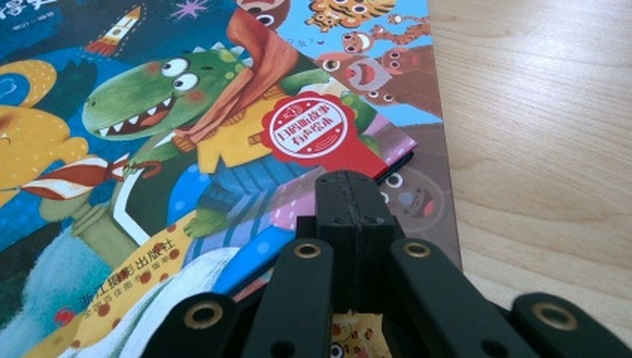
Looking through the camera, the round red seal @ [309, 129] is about 11 cm away.
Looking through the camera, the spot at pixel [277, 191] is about 10 cm away.
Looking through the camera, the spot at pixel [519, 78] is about 17 cm away.
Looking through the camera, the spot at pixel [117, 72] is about 15 cm away.
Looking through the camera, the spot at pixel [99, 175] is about 11 cm away.
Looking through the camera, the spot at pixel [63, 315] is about 8 cm away.
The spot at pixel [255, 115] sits 12 cm from the camera.
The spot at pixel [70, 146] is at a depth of 12 cm.
